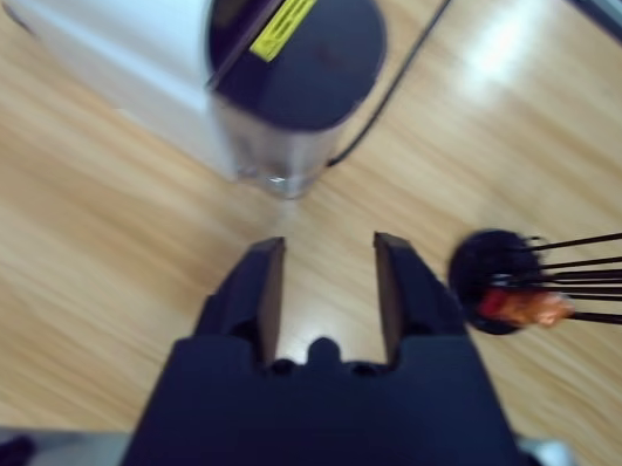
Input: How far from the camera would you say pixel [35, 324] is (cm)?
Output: Maybe 30.6 centimeters.
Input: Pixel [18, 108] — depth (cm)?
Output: Roughly 33.1 centimeters from the viewpoint.
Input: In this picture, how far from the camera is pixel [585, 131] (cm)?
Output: 40.2 centimeters or so.
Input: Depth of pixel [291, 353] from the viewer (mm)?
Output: It's roughly 327 millimeters from the lens.
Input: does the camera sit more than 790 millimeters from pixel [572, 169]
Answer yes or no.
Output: no
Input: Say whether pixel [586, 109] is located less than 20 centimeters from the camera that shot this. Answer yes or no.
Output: no
